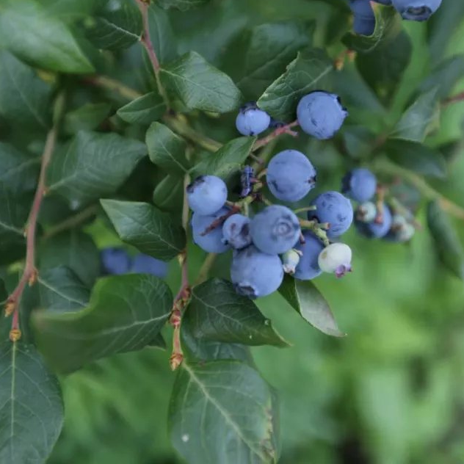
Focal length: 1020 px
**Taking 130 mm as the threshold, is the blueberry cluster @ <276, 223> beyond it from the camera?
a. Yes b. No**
a. Yes

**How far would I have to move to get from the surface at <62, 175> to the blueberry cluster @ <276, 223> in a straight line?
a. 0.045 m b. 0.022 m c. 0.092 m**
c. 0.092 m

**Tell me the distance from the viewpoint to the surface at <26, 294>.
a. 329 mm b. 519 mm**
a. 329 mm

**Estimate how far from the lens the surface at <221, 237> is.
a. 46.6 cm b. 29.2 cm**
b. 29.2 cm

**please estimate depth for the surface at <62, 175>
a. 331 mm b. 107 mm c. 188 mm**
a. 331 mm

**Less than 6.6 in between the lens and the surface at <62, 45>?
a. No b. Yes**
a. No

